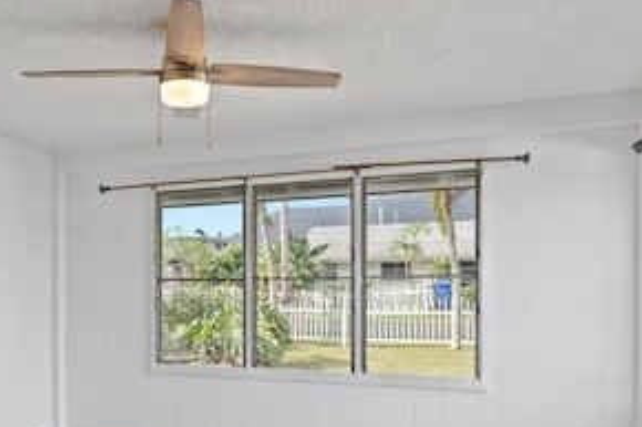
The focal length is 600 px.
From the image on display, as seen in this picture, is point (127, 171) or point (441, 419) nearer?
point (441, 419)

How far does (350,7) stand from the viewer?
114 inches

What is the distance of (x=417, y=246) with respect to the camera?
456 centimetres

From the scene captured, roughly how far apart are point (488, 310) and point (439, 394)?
679 mm

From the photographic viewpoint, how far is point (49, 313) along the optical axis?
504cm

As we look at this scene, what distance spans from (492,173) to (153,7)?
2.62 metres

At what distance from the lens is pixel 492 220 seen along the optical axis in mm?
4371

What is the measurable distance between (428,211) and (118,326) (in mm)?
2741

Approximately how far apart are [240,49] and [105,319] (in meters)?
2.90

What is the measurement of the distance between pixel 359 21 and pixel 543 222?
80.8 inches

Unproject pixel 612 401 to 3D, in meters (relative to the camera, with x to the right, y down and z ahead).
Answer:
(1.83, 1.23, 4.02)

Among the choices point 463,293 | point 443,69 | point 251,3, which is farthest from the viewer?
point 463,293

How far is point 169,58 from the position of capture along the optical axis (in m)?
2.48

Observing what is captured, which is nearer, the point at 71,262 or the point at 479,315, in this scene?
the point at 479,315

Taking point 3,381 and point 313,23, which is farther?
point 3,381

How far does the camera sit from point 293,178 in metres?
4.81

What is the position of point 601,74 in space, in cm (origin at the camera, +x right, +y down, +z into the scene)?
(159, -78, 392)

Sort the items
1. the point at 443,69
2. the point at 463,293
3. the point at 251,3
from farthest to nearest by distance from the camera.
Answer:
the point at 463,293, the point at 443,69, the point at 251,3

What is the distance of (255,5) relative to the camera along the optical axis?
9.16 feet

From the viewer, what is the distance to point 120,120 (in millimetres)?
4387

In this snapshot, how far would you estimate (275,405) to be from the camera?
15.0ft

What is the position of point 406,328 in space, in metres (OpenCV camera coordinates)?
(0.60, 0.87, 4.50)

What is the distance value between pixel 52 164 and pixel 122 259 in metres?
1.10
